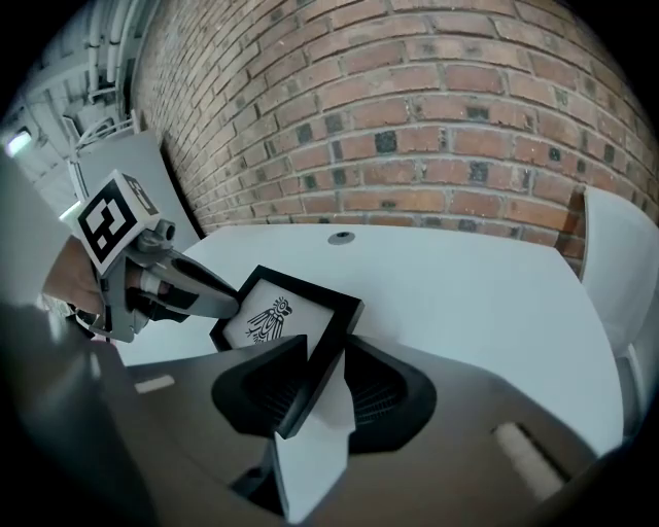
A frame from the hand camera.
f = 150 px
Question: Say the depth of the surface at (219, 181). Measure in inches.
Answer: The surface at (219, 181) sits about 21.2 inches away.

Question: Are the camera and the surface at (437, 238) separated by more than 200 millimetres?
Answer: Yes.

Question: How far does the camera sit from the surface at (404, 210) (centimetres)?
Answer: Roughly 31.4 centimetres from the viewpoint.

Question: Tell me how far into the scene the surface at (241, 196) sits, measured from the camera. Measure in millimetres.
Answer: About 530 millimetres from the camera.

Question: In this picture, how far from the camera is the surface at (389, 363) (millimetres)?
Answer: That's 65 millimetres.

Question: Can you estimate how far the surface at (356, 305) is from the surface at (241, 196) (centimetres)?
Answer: Close to 61.8 centimetres.

